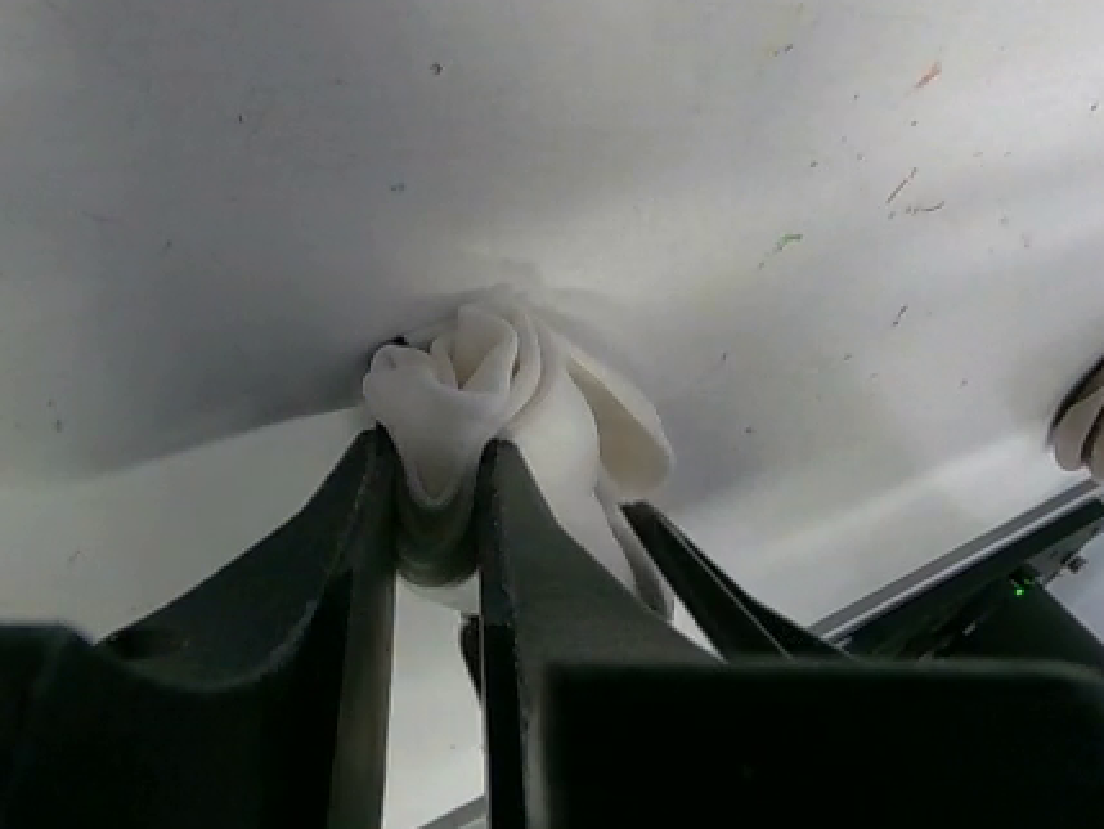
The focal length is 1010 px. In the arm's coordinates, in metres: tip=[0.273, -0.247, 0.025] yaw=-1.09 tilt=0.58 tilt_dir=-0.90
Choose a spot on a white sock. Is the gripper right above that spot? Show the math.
White sock: at (528, 405)
Going straight down, the gripper lands at: (445, 458)
Gap right in the picture ≈ 0.016 m
Gap up in the picture ≈ 0.001 m
Picture right, in the arm's axes = (cos(yaw), sin(yaw)) = (cos(-1.09), sin(-1.09)) = (0.462, -0.887)
Picture up, in the arm's axes = (-sin(yaw), cos(yaw)) = (0.887, 0.462)
Move = gap right × picture right + gap up × picture up = 0.016 × (0.462, -0.887) + 0.001 × (0.887, 0.462) = (0.008, -0.014) m
Goal = tip + move = (0.273, -0.247) + (0.008, -0.014) = (0.281, -0.261) m
Length of the move = √(0.008² + (-0.014)²) = 0.016 m
Lined up (within 0.02 m)? 0.016 < 0.02, so yes
